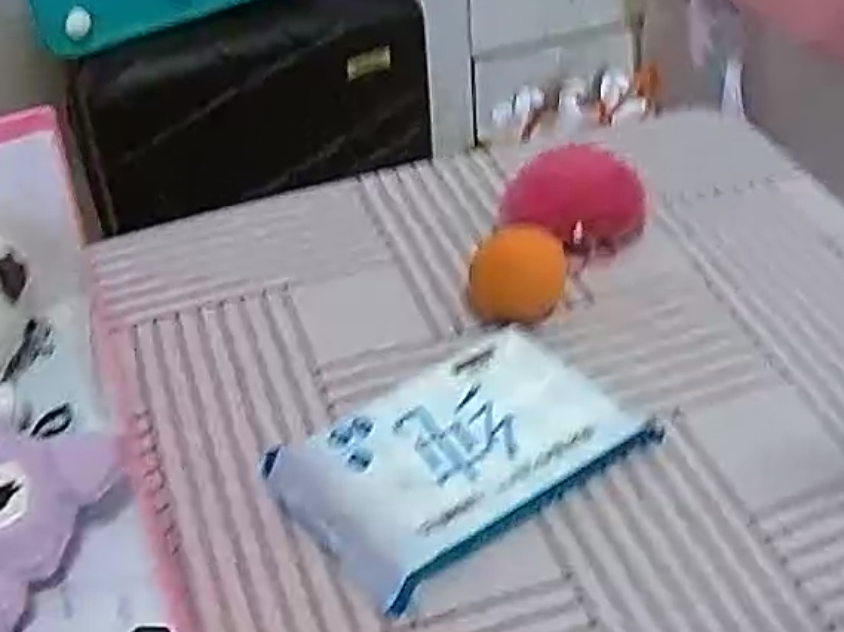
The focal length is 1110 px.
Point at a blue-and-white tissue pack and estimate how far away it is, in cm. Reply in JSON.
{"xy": [465, 459], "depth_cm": 40.6}
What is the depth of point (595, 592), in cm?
37.8
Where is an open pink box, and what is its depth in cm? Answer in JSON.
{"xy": [116, 392], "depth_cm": 29.3}
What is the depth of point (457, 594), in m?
0.377
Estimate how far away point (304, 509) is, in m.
0.399
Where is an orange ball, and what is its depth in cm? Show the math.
Location: (516, 273)
Opposite edges: (467, 275), (571, 275)
Span in the image = 571 - 467 = 104 px
Physical span ≈ 4.5 cm
Distance from the camera = focal length × physical span / span in the image = 1110 × 4.5 / 104 = 48.0 cm
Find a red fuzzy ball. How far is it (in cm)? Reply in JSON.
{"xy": [576, 192], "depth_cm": 50.3}
